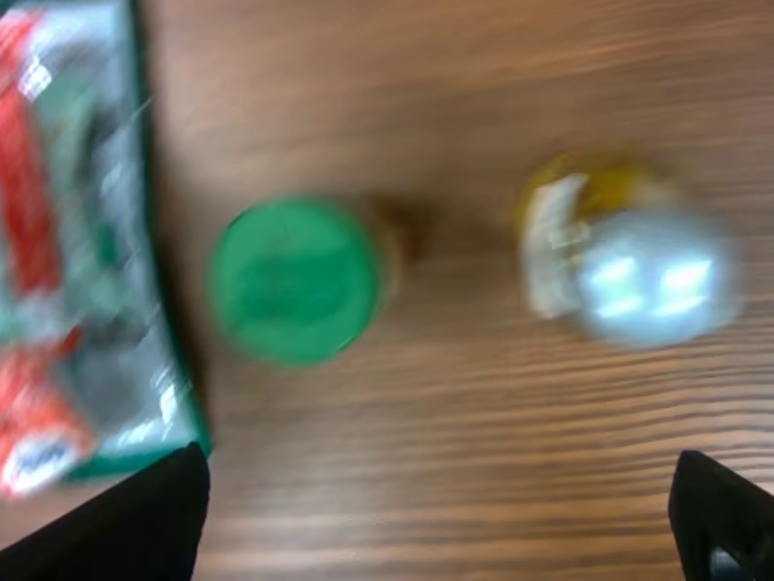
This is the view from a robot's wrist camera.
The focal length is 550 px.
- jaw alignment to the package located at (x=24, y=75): Left: 19.3 centimeters, up: 5.1 centimeters.
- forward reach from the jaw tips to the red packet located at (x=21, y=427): 15.2 centimeters.
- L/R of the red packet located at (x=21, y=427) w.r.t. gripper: Left.
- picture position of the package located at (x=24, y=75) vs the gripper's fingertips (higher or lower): Higher.
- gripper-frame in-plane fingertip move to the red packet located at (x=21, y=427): Left: 21.9 centimeters, down: 12.0 centimeters.
